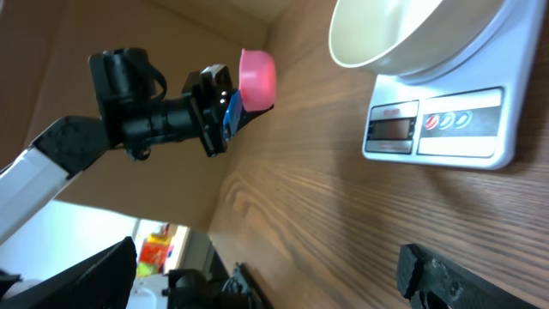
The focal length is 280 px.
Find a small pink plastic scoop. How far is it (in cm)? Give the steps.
Location: (258, 71)
Edges: (257, 51), (257, 110)
Apparent size = 110 - 51 = 59 px
Physical size ≈ 6.8 cm
Depth = focal length · physical size / apparent size = 280 · 6.8 / 59 = 32.3 cm
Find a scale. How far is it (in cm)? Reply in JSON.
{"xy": [444, 112], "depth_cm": 24.4}
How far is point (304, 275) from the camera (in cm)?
40.3
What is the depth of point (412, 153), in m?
0.270
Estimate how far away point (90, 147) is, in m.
0.331
